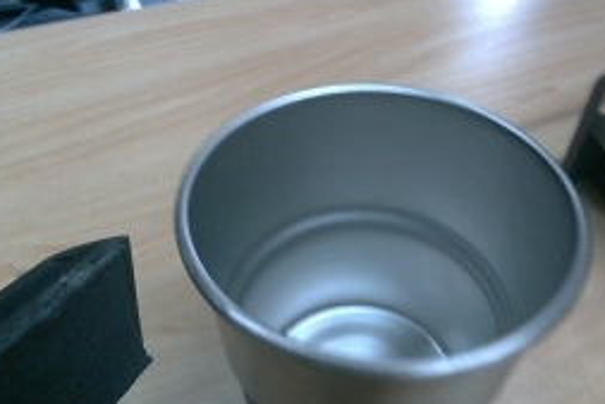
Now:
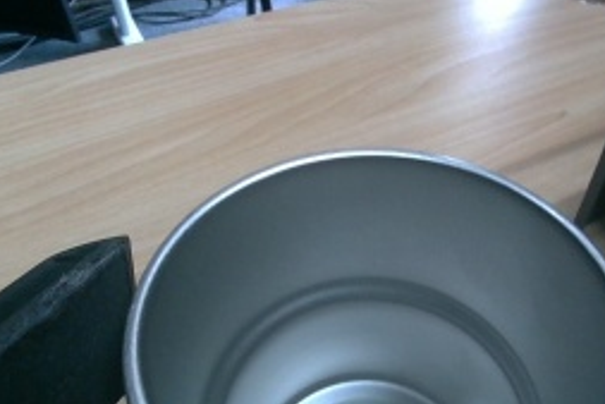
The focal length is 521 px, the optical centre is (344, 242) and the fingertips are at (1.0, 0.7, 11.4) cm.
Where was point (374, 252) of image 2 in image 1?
[374, 177]
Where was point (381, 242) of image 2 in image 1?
[380, 168]
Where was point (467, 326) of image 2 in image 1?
[450, 249]
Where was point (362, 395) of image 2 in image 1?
[357, 320]
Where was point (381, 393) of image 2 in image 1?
[374, 318]
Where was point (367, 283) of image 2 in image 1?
[364, 210]
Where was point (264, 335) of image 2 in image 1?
[273, 254]
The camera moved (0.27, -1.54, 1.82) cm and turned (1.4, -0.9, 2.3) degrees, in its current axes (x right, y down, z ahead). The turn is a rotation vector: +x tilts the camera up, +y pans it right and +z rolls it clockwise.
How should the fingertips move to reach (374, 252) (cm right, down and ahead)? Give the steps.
Match in image 1: (374, 177)
Lens distortion: small
With the camera's turn undone = (374, 177) rotated by (-1.4, 0.9, -2.3) degrees = (380, 189)
Parallax in y = 189 - 252 = -63 px
Pixels from centre = 189 - 242 = -53 px
Depth = (focal length · move down - pixels from centre · move ahead) / parallax = (521 · (-1.54) - (-53) · 1.82) / (-63) = (-802.34 - (-96.46)) / (-63) = -705.88 / (-63) = 11.2 cm
Right of the camera = (x - centre x) · depth / focal length = (374 - 344) · 11.2 / 521 = 0.6 cm
Down from the camera = (y - centre y) · depth / focal length = (252 - 242) · 11.2 / 521 = 0.2 cm
From the fingertips = (right, down, depth) - fingertips = (0.6, 0.2, 11.2) - (1.0, 0.7, 11.4) = (-0.4, -0.5, -0.2) cm
Between the fingers? yes
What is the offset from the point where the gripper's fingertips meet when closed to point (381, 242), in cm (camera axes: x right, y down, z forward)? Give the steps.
Match in image 1: (380, 168)
Lens distortion: small
With the camera's turn undone = (380, 168) rotated by (-1.4, 0.9, -2.3) degrees = (385, 179)
Parallax in y = 179 - 242 = -63 px
Pixels from centre = 179 - 242 = -63 px
Depth = (focal length · move down - pixels from centre · move ahead) / parallax = (521 · (-1.54) - (-63) · 1.82) / (-63) = (-802.34 - (-114.66)) / (-63) = -687.68 / (-63) = 10.9 cm
Right of the camera = (x - centre x) · depth / focal length = (381 - 344) · 10.9 / 521 = 0.8 cm
Down from the camera = (y - centre y) · depth / focal length = (242 - 242) · 10.9 / 521 = 0.0 cm
From the fingertips = (right, down, depth) - fingertips = (0.8, 0.0, 10.9) - (1.0, 0.7, 11.4) = (-0.2, -0.7, -0.5) cm
Between the fingers? yes
